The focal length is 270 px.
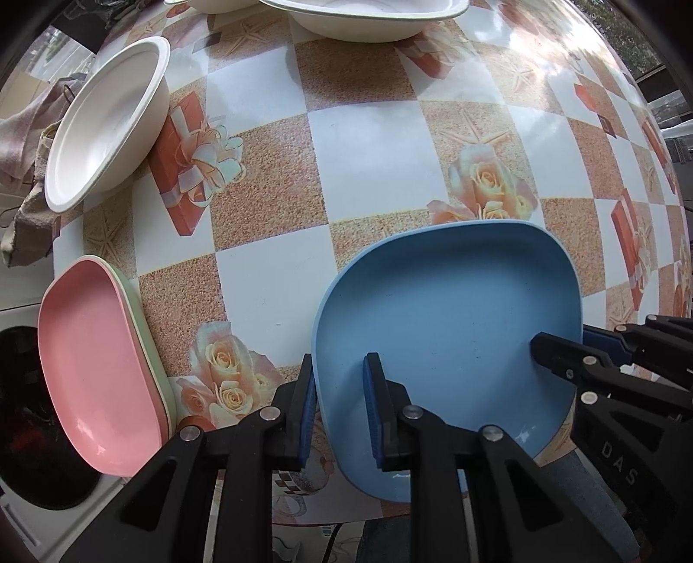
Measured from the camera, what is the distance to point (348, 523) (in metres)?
0.172

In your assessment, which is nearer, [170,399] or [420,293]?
[420,293]

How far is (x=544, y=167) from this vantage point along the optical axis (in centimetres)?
14.0

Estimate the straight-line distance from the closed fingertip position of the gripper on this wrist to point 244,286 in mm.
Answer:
76

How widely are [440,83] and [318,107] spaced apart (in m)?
0.092

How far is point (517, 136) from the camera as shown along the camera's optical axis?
0.139 m

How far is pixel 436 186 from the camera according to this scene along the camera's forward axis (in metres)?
0.147

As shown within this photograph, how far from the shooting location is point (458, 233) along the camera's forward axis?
98mm

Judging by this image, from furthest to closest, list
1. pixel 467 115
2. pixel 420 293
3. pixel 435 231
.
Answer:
1. pixel 467 115
2. pixel 420 293
3. pixel 435 231

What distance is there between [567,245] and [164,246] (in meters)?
0.297

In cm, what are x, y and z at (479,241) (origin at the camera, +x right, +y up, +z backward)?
(6.0, 2.4, -10.3)

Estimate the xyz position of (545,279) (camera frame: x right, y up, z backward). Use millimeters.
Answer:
(105, 8, -107)

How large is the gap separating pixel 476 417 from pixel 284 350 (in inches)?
4.80

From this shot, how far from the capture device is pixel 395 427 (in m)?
0.068

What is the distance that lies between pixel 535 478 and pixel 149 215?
0.248m

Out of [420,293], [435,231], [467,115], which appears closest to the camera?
[435,231]

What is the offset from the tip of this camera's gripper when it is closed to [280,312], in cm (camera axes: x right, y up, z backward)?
(-3.6, 2.5, -2.8)

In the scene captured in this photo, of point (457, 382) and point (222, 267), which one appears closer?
point (457, 382)

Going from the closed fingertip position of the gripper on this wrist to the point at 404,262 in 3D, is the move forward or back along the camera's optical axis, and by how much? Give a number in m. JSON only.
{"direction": "back", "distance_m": 0.023}

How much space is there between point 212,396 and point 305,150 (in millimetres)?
178

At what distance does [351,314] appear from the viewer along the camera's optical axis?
0.113 meters

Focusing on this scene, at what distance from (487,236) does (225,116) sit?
0.601ft

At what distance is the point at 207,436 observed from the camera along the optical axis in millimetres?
66

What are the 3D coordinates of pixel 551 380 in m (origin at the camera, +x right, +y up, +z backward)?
(0.122, -0.049, -0.113)

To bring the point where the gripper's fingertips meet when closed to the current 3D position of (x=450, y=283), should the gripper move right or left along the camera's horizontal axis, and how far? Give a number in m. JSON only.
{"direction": "right", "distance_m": 0.050}

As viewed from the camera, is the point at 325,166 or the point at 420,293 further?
the point at 325,166

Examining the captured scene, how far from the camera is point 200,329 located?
16.2 centimetres
